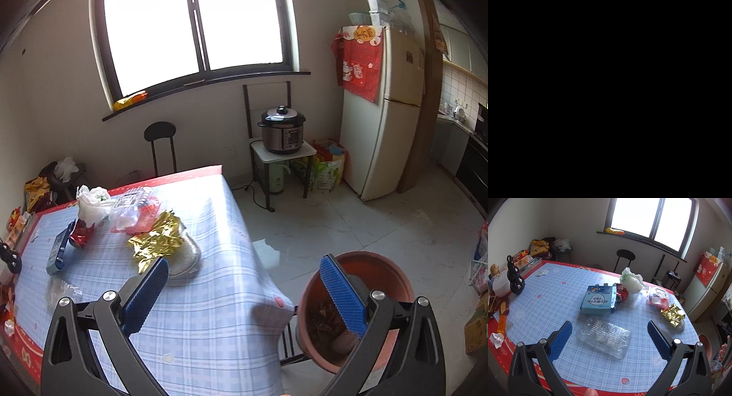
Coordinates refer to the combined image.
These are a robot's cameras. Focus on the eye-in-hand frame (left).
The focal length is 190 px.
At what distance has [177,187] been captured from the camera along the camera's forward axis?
20.78 inches

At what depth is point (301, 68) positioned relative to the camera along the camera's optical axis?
1.104 m

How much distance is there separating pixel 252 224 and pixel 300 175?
22.09 inches

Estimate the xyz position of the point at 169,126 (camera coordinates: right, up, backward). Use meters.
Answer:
(-0.449, 0.462, -1.017)

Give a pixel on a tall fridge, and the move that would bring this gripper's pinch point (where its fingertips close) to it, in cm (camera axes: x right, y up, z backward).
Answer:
[387,122], offset (91.6, 54.6, -71.4)

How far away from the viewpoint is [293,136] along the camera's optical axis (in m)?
1.045

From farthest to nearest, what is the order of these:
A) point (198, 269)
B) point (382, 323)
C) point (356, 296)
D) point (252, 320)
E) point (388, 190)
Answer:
point (388, 190)
point (198, 269)
point (252, 320)
point (356, 296)
point (382, 323)

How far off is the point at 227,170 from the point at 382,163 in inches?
49.13

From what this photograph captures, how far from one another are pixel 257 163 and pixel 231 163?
0.219m

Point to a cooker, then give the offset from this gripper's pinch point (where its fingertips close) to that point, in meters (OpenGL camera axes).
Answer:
(282, 129), offset (0.228, 0.460, -0.890)

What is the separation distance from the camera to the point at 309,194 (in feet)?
4.836

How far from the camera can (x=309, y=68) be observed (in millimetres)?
1099

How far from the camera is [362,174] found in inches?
49.09

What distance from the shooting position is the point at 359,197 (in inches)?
54.09

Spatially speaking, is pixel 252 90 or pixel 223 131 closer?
pixel 252 90

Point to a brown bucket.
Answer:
(393, 274)

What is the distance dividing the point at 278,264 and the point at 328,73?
149.3 cm

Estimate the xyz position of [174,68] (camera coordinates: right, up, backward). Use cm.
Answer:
(-49.9, 98.4, -104.0)

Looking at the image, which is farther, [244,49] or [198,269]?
[244,49]

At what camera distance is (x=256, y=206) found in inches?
57.41
